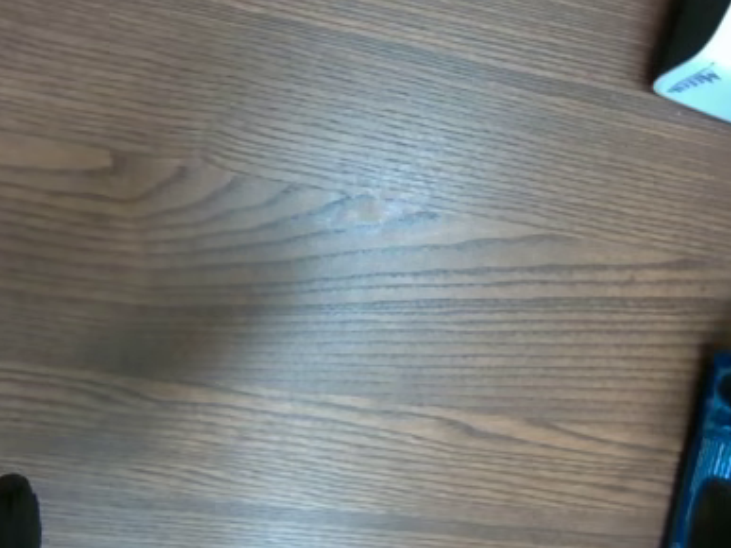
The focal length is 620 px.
**Checking: how far is the point at (x=544, y=176) from my camera right now? Use a full sentence.**
The camera sees the point at (x=544, y=176) at a depth of 38.4 cm.

**Depth of the point at (x=159, y=227) from the viewer? Use a full sentence.**
Relative to the camera, the point at (x=159, y=227) sits at a depth of 34.4 cm.

**I'd like the distance from the camera to the point at (x=306, y=114). Use a full sentence.**
The distance between the lens and the point at (x=306, y=114) is 35.3 cm.

**Let me know the depth of the point at (x=97, y=456). Use a full sentence.**
The camera is separated from the point at (x=97, y=456) by 34.7 cm.

